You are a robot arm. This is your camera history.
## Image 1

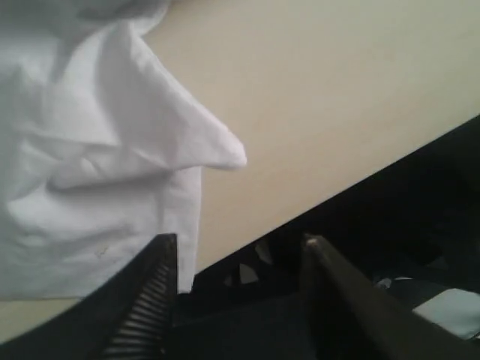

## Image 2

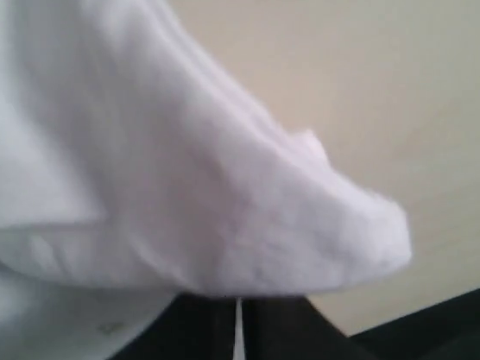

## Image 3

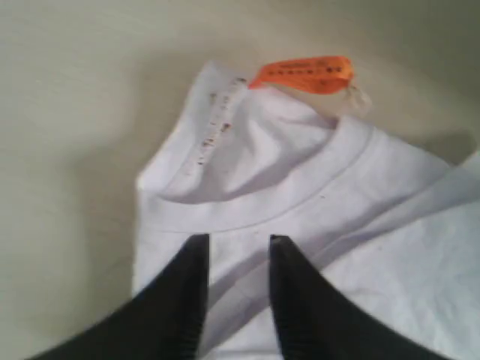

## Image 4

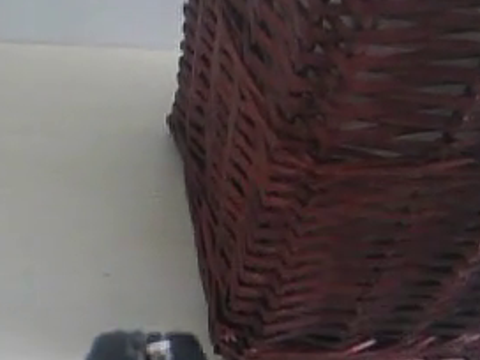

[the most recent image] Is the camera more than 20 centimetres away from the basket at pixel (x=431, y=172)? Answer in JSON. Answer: {"answer": true}
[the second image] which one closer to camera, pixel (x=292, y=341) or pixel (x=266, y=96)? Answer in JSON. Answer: {"answer": "pixel (x=292, y=341)"}
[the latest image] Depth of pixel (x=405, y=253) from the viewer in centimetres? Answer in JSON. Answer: {"answer_cm": 46}
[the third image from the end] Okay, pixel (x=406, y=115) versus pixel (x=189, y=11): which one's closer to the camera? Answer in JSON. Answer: {"answer": "pixel (x=189, y=11)"}
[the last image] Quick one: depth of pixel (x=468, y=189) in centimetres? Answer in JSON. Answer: {"answer_cm": 42}
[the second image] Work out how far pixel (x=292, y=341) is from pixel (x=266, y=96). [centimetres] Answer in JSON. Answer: {"answer_cm": 5}
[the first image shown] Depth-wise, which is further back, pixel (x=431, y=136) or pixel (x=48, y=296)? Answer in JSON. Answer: {"answer": "pixel (x=431, y=136)"}
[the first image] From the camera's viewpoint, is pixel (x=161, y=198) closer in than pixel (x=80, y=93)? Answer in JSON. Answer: {"answer": false}
